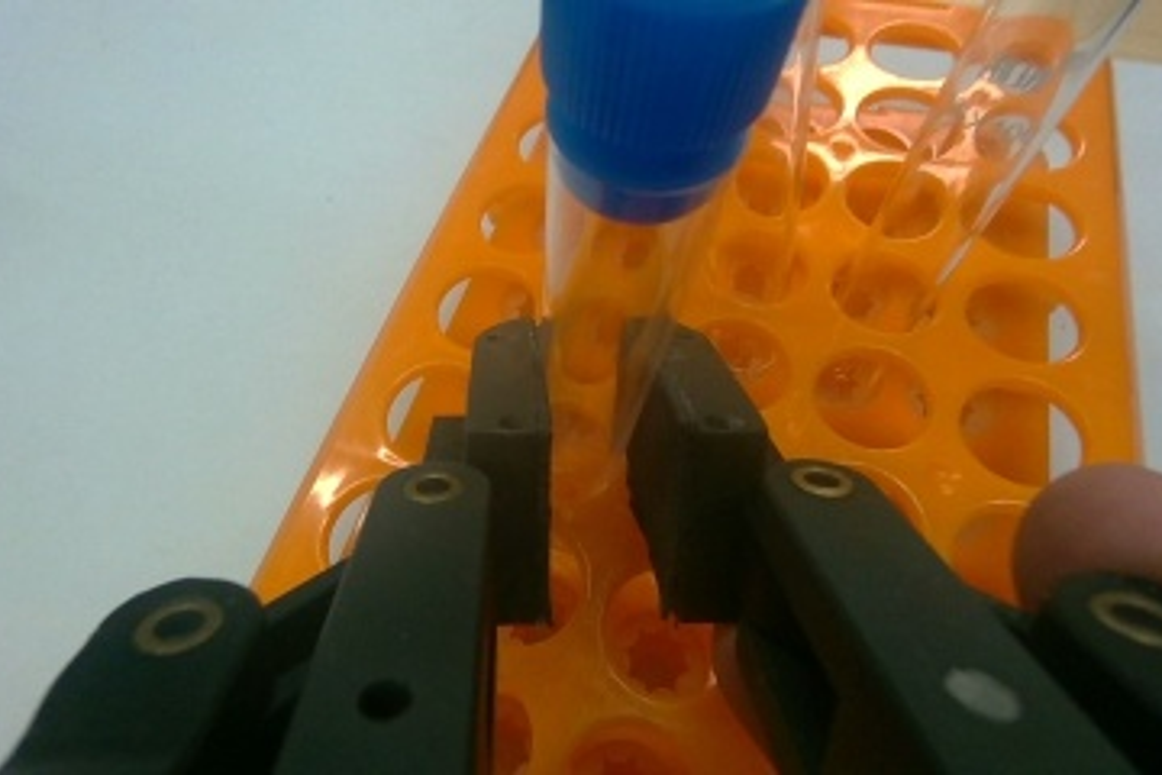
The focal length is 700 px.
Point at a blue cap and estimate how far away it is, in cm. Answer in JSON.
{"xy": [660, 124], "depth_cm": 5.1}
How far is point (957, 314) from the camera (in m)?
0.120
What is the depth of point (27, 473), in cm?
17.7
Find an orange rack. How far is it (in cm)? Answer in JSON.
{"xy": [882, 372], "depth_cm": 11.7}
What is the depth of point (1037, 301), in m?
0.121
